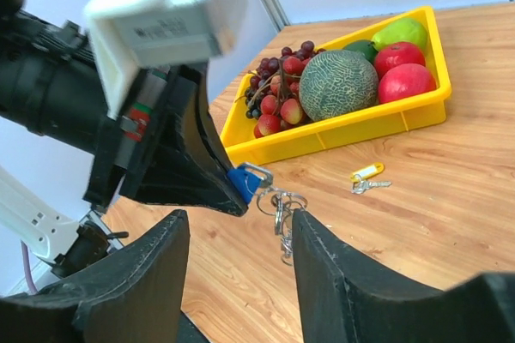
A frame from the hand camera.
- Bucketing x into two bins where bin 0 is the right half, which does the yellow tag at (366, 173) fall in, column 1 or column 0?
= column 0
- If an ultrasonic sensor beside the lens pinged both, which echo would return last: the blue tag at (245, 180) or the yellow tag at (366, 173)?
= the yellow tag
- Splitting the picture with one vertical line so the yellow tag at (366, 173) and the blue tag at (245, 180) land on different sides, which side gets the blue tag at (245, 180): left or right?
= left
